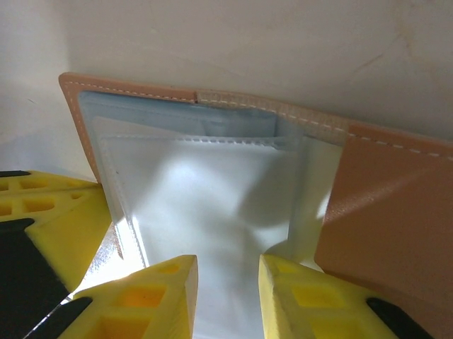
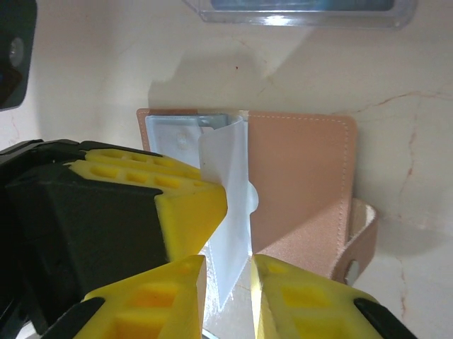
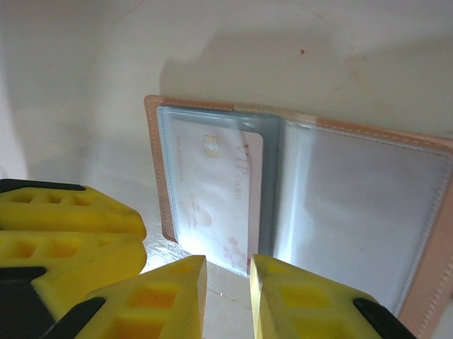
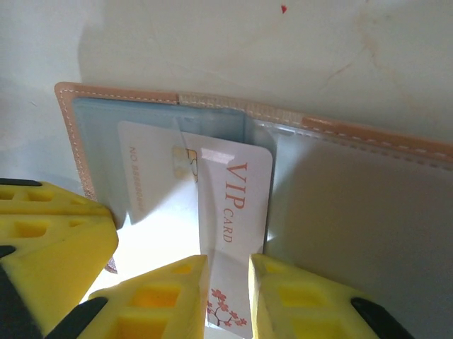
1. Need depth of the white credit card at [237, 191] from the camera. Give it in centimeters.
8.5
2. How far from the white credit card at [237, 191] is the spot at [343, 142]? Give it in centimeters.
3.3
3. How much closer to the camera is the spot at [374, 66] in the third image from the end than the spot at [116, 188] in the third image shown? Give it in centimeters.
10.2
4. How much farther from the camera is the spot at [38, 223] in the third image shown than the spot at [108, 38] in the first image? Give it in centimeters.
2.3
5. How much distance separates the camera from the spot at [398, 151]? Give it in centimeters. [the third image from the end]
12.5
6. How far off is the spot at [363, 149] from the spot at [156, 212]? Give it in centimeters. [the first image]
7.6
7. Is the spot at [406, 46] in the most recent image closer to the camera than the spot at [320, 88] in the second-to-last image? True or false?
true
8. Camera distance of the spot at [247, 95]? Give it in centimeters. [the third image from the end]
16.0
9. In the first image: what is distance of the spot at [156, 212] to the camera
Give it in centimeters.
10.7
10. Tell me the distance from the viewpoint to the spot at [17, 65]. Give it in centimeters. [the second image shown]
10.9
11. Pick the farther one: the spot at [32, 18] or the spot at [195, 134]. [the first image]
spot at [32, 18]
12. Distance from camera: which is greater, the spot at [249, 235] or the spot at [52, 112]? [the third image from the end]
spot at [52, 112]
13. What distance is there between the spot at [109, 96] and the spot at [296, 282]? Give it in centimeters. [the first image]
8.2
